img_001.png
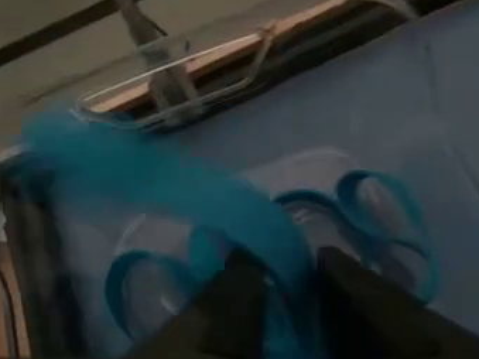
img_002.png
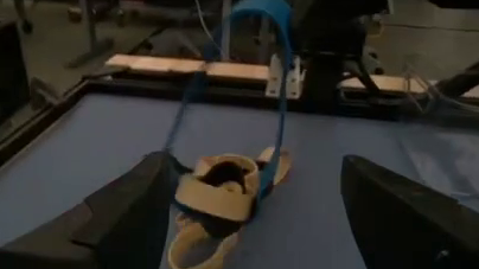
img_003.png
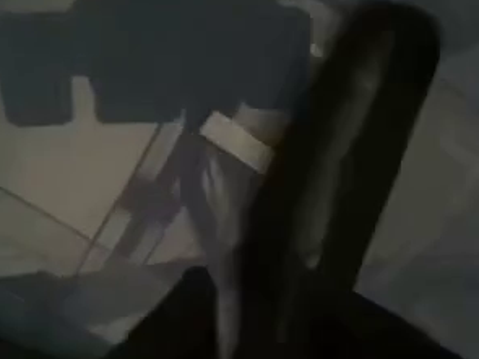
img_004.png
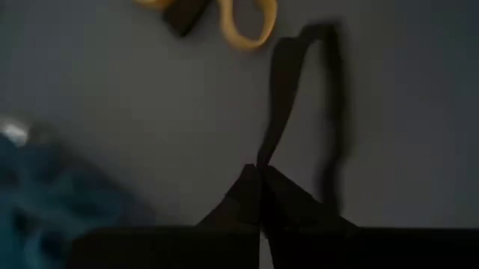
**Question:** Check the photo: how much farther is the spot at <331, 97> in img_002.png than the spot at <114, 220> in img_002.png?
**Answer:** 489mm

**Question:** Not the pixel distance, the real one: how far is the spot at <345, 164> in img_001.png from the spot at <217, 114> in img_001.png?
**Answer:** 80mm

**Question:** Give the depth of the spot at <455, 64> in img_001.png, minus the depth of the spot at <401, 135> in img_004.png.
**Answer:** 72mm

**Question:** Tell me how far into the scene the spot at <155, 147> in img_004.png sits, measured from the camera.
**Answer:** 209mm

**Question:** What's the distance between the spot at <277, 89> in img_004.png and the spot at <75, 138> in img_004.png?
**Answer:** 186mm

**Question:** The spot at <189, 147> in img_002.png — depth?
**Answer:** 473mm

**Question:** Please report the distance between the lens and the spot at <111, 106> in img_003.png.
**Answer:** 164mm

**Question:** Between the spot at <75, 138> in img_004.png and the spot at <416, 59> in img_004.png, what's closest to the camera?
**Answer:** the spot at <416, 59> in img_004.png

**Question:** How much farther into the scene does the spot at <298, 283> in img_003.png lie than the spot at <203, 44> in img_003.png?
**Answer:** 26mm

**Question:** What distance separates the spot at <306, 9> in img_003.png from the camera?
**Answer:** 163mm

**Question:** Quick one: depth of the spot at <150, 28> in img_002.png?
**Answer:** 3643mm

